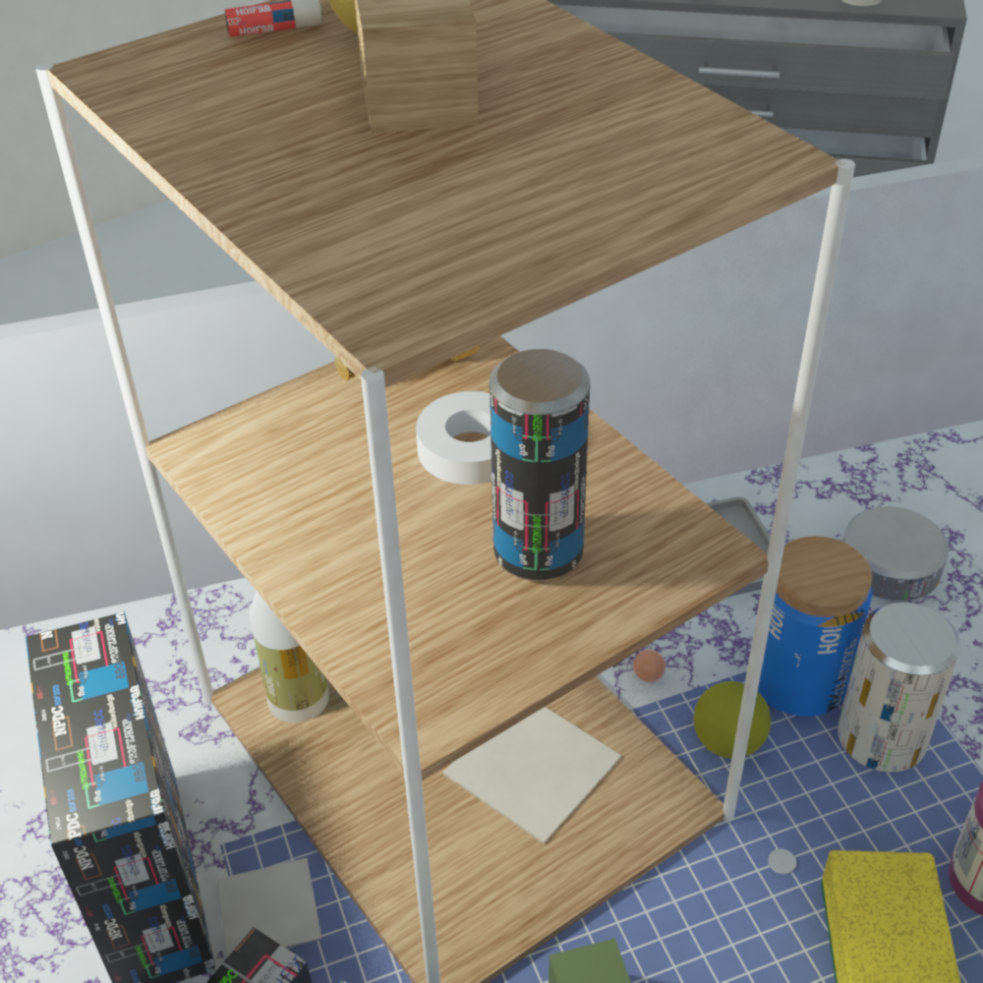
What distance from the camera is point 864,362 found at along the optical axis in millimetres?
1389

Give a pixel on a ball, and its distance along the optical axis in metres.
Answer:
(649, 665), 1.051 metres

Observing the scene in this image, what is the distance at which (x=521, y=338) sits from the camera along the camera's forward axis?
4.081 ft

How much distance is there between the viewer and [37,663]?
2.794 feet

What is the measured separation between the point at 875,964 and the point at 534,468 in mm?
402

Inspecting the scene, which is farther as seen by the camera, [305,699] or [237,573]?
[237,573]

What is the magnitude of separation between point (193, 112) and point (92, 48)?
7.566 ft

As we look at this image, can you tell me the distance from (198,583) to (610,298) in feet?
1.609

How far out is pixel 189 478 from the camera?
853mm

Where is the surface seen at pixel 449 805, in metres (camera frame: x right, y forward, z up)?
(-0.030, 0.978, -0.227)

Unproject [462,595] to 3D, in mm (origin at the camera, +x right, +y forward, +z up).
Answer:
(-17, 777, -60)

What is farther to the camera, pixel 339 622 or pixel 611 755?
pixel 611 755

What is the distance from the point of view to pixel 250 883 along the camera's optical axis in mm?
943

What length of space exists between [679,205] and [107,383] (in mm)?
695

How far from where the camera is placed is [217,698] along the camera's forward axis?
105.3cm

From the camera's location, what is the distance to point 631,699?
1056mm

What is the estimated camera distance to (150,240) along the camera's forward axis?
115.48 inches

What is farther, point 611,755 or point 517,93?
point 611,755
